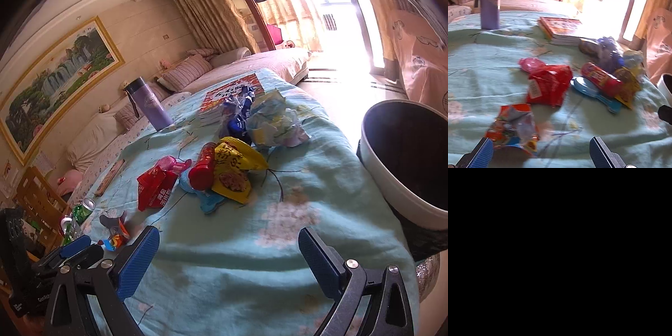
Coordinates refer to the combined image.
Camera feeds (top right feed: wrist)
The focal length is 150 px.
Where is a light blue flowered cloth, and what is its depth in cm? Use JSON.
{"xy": [474, 75], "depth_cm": 26.1}
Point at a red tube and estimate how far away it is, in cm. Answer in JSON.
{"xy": [599, 78], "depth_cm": 24.5}
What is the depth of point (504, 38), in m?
0.366
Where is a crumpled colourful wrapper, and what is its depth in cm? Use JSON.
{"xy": [512, 129], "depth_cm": 15.6}
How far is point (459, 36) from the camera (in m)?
0.364
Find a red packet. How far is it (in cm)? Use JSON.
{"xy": [549, 84], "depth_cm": 21.1}
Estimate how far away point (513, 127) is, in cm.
15.7
